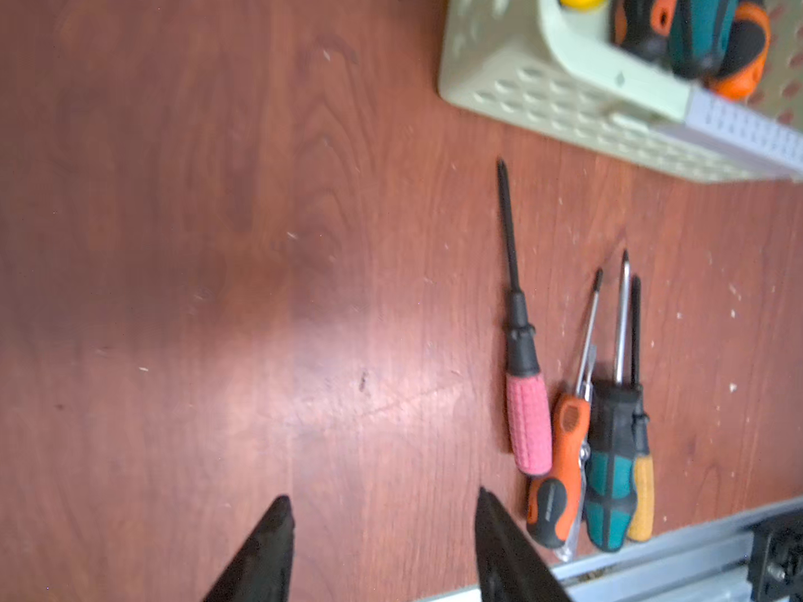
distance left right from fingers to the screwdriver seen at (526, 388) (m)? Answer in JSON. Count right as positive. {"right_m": 0.073}
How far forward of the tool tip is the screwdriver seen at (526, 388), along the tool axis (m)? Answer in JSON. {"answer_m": 0.096}
